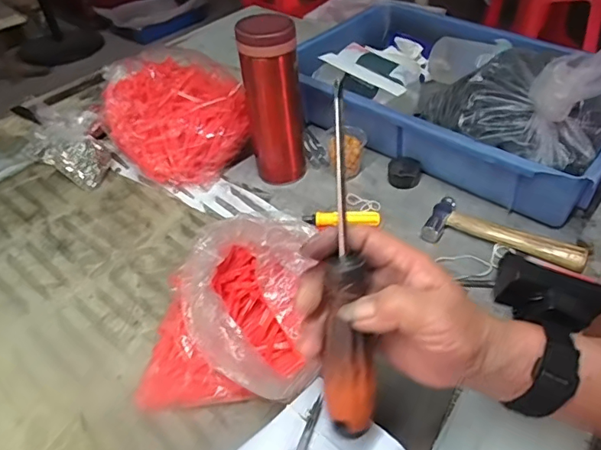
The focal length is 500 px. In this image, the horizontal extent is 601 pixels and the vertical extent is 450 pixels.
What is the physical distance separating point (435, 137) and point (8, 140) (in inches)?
21.46

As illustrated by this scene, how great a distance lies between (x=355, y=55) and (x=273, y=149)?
0.191 meters

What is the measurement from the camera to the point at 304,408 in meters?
0.356

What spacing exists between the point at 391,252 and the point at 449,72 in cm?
54.8

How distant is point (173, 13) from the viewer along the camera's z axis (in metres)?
2.556

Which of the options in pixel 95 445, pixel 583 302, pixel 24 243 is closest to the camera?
pixel 583 302

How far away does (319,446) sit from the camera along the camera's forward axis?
0.334 metres

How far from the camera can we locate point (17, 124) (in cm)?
71.5

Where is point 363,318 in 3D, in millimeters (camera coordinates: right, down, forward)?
(35, 50, 272)

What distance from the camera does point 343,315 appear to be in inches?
10.91

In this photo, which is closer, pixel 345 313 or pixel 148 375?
pixel 345 313

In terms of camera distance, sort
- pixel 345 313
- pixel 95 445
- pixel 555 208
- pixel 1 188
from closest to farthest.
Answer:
pixel 345 313
pixel 95 445
pixel 555 208
pixel 1 188

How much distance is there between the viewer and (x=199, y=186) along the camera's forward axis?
59.9 cm

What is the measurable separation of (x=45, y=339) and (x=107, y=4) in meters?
2.462

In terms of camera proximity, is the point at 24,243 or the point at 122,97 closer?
the point at 24,243

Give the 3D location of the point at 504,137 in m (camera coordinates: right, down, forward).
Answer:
(0.207, -0.089, 0.485)

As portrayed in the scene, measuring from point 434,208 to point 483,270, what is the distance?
3.75 inches

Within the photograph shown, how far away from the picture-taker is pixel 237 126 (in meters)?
0.589

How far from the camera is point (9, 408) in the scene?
434mm

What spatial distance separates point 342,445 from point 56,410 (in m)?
0.235

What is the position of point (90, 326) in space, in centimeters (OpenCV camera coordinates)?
(-18.3, 8.8, 47.4)

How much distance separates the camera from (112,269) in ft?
1.717

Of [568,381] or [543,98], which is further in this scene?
[543,98]
